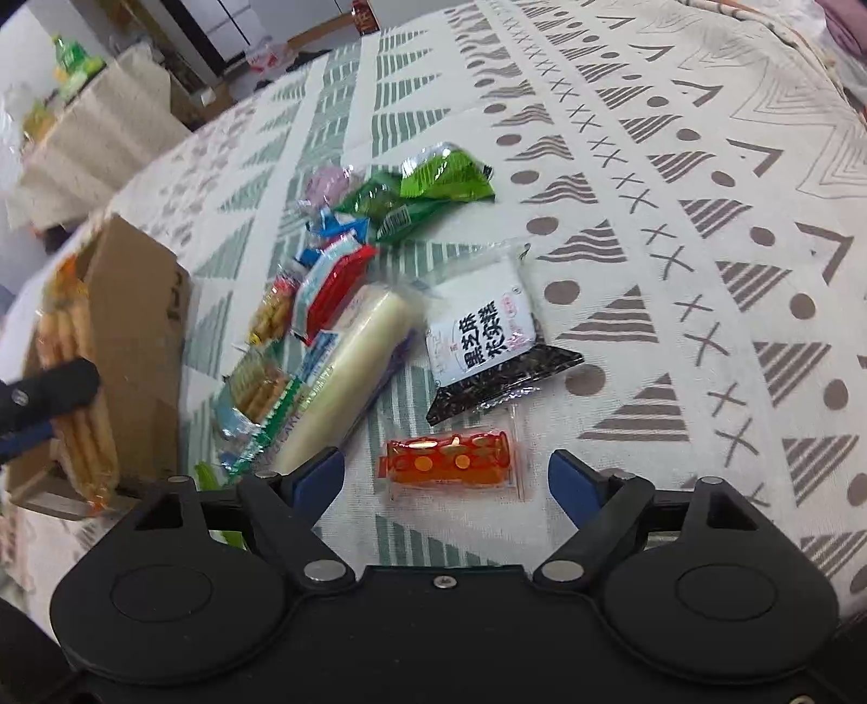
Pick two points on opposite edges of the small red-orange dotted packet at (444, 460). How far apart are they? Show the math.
Physical span ≈ 1.8 cm
Edge pixels: (443, 434), (446, 485)
Apparent span = √((446 - 443)² + (485 - 434)²) = 51 px
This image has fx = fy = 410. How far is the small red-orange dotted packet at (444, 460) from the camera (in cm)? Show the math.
Distance from the camera = focal length × physical span / apparent span = 410 × 1.8 / 51 = 14.5 cm
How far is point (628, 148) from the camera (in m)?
0.209
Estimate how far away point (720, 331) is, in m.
0.148
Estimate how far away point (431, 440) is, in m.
0.144
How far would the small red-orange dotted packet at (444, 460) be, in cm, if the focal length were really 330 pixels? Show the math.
Distance from the camera = focal length × physical span / apparent span = 330 × 1.8 / 51 = 11.6 cm
